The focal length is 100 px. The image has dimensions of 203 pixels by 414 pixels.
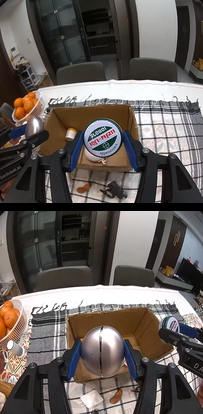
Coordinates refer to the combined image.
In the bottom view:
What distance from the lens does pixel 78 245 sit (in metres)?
2.446

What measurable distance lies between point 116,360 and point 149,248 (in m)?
1.648

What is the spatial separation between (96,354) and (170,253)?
3.086 metres

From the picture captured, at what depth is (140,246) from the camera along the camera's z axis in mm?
1098

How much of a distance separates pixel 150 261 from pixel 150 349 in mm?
3247

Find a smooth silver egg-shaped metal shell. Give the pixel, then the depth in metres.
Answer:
(102, 354), 0.090 metres

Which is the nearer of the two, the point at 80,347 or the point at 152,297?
the point at 80,347

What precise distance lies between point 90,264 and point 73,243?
5.770 feet

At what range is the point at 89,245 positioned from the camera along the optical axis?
48.10 inches

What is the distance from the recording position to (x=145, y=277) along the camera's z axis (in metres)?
0.667

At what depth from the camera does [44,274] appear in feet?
1.581

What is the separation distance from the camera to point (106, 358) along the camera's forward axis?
9.0 cm

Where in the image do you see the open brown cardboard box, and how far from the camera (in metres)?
(148, 320), 0.266 metres

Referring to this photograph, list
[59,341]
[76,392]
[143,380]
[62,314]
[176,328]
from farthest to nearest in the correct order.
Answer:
1. [62,314]
2. [59,341]
3. [76,392]
4. [176,328]
5. [143,380]

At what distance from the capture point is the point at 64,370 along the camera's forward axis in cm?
6.3

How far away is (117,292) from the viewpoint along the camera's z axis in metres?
0.550

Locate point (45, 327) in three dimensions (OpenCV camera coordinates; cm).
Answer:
(-23.4, 6.1, 34.8)

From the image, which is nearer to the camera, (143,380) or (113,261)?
(143,380)

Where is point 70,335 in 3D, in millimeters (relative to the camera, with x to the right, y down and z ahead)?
(-70, 51, 204)
